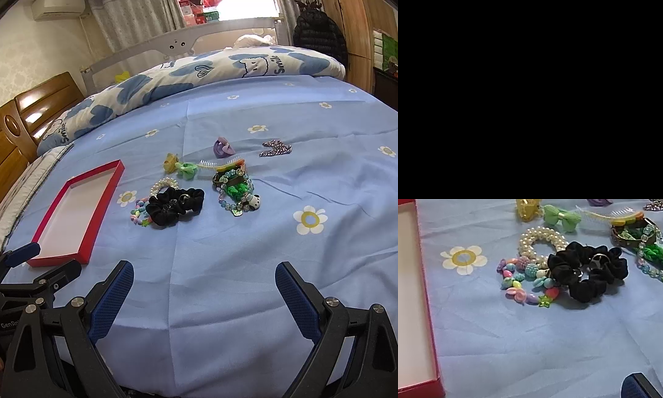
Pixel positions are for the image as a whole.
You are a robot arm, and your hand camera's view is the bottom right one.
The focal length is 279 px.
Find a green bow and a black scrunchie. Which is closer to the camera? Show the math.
Green bow: pixel (562, 218), depth ≈ 31.8 cm
Black scrunchie: pixel (586, 272), depth ≈ 26.3 cm
Comparison: 26.3 < 31.8
Closer: black scrunchie
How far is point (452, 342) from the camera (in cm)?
22.7
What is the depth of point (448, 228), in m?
0.333
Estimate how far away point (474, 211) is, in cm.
35.7
